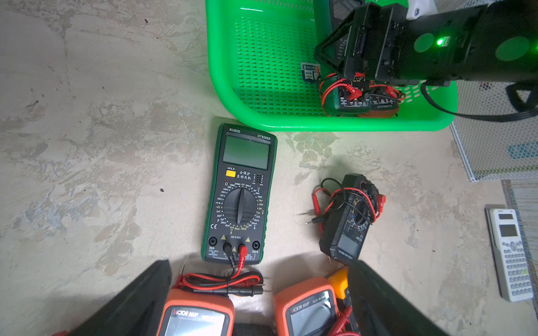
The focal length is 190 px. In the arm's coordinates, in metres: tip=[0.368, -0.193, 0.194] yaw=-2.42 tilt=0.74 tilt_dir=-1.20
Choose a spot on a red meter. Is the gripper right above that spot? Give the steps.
Red meter: at (305, 303)
Spot straight below the gripper: (226, 233)
Offset right in the picture ≈ 0.094 m
Offset up in the picture ≈ -0.076 m
Picture right, in the arm's axes = (cos(yaw), sin(yaw)) = (cos(-2.42), sin(-2.42)) = (-0.751, -0.661)
Picture up, in the arm's axes = (-sin(yaw), cos(yaw)) = (0.661, -0.751)
Move = offset right · picture right + offset up · picture up = 0.094 · (-0.751, -0.661) + (-0.076) · (0.661, -0.751) = (-0.121, -0.005) m
Target = tip + move = (0.368, -0.193) + (-0.121, -0.005) = (0.247, -0.198) m
Distance to move = √((-0.121)² + (-0.005)²) = 0.121 m
Lined up (within 0.02 m)? 0.121 ≥ 0.02, so no
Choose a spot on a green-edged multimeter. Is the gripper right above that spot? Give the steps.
Green-edged multimeter: at (245, 152)
Spot straight below the gripper: (226, 233)
Offset right in the picture ≈ 0.021 m
Offset up in the picture ≈ 0.100 m
Picture right, in the arm's axes = (cos(yaw), sin(yaw)) = (cos(-2.42), sin(-2.42)) = (-0.751, -0.661)
Picture up, in the arm's axes = (-sin(yaw), cos(yaw)) = (0.661, -0.751)
Move = offset right · picture right + offset up · picture up = 0.021 · (-0.751, -0.661) + 0.100 · (0.661, -0.751) = (0.050, -0.089) m
Target = tip + move = (0.368, -0.193) + (0.050, -0.089) = (0.418, -0.282) m
Distance to move = √(0.050² + (-0.089)²) = 0.102 m
Lined up (within 0.02 m)? 0.102 ≥ 0.02, so no
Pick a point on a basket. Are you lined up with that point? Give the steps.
Basket: at (262, 40)
Spot straight below the gripper: (226, 233)
Offset right in the picture ≈ 0.050 m
Offset up in the picture ≈ 0.287 m
Picture right, in the arm's axes = (cos(yaw), sin(yaw)) = (cos(-2.42), sin(-2.42)) = (-0.751, -0.661)
Picture up, in the arm's axes = (-sin(yaw), cos(yaw)) = (0.661, -0.751)
Move = offset right · picture right + offset up · picture up = 0.050 · (-0.751, -0.661) + 0.287 · (0.661, -0.751) = (0.152, -0.249) m
Target = tip + move = (0.368, -0.193) + (0.152, -0.249) = (0.520, -0.442) m
Distance to move = √(0.152² + (-0.249)²) = 0.292 m
Lined up (within 0.02 m)? 0.292 ≥ 0.02, so no
